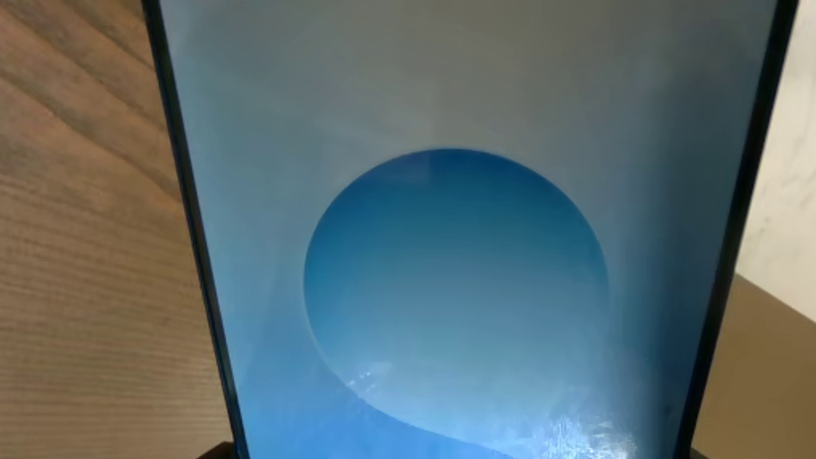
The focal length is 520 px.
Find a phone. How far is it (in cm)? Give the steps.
Position in the image: (467, 166)
Edges: (204, 288), (727, 288)
Size in the image = 727 - 204 = 523 px
True size ≈ 7.6 cm
Depth = focal length × true size / size in the image = 520 × 7.6 / 523 = 7.6 cm
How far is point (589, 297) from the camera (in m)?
0.074
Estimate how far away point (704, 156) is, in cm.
6.6
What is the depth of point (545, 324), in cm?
7.6
